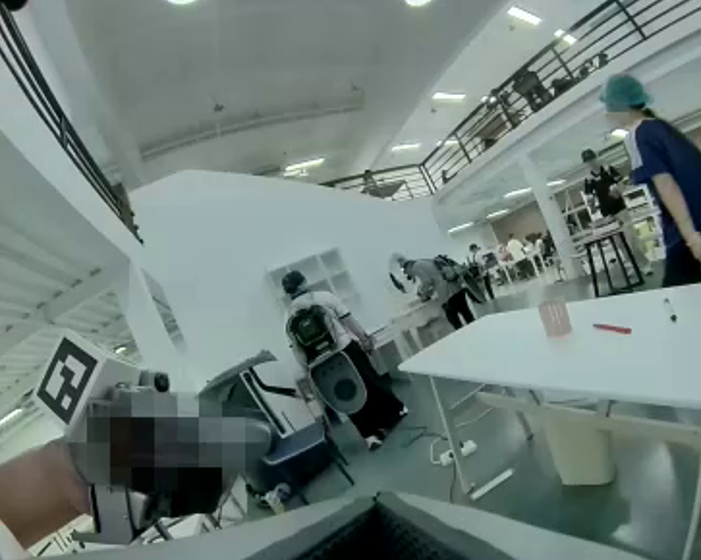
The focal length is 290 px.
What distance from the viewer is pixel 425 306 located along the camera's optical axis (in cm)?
389.6

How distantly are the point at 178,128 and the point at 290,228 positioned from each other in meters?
3.763

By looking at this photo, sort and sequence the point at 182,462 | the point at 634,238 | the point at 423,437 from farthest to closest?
the point at 634,238 > the point at 423,437 > the point at 182,462

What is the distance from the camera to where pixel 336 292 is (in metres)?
3.688

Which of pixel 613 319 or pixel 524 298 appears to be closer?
pixel 613 319

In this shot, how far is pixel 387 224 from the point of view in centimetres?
448.0

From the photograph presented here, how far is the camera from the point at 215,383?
1898mm

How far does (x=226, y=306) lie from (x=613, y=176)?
4.844 m

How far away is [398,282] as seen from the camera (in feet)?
13.659

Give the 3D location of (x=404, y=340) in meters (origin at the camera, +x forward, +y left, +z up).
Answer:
(3.792, -0.720, -0.802)

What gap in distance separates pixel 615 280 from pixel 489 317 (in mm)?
3073

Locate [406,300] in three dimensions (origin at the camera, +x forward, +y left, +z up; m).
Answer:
(4.127, -0.795, -0.277)

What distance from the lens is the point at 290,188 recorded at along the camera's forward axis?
3959 mm

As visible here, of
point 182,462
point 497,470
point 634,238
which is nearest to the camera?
point 182,462

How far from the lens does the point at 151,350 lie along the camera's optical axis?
7.225 feet

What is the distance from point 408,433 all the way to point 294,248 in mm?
2556

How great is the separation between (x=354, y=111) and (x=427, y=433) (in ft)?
23.013

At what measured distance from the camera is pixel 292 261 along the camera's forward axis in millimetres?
3613

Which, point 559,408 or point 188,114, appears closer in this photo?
point 559,408

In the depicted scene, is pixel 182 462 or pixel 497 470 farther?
pixel 497 470

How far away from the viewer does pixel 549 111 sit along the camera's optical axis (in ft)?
12.728

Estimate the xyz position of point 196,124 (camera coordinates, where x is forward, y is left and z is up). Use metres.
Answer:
(5.337, 2.986, 3.109)

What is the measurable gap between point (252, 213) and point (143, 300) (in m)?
1.732
